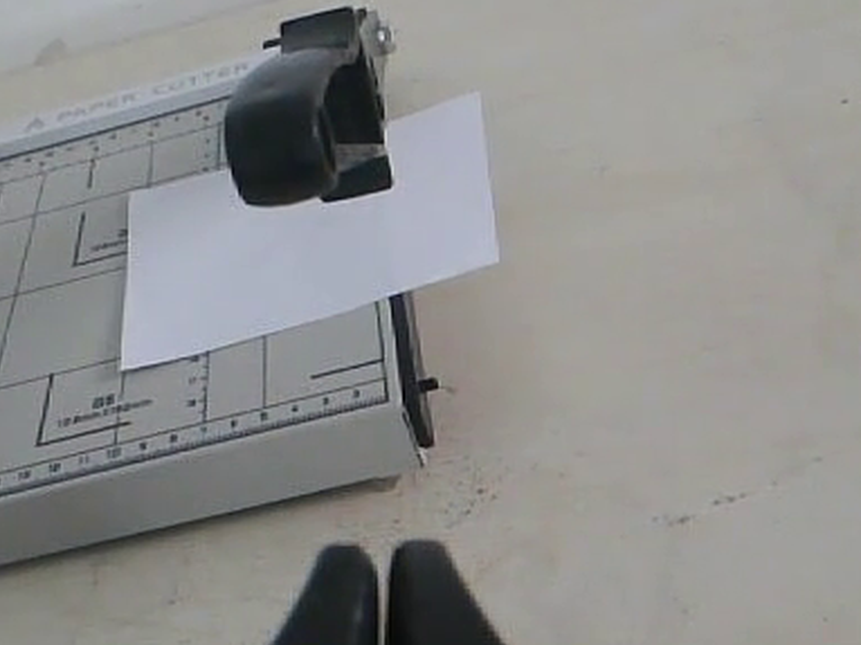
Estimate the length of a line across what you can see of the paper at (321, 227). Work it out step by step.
True size ~ 13.8 cm
Endpoints: (126, 284), (489, 179)
Size in the image = sqrt((489 - 126)**2 + (284 - 179)**2) = 378 px
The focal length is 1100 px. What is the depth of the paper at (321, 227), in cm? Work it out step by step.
Depth = focal length * true size / size in the image = 1100 * 13.8 / 378 = 40.2 cm
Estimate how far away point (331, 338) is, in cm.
35.9
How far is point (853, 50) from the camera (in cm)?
44.9
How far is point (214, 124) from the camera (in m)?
0.47
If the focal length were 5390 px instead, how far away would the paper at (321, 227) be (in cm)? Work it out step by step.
Depth = focal length * true size / size in the image = 5390 * 13.8 / 378 = 196.8 cm
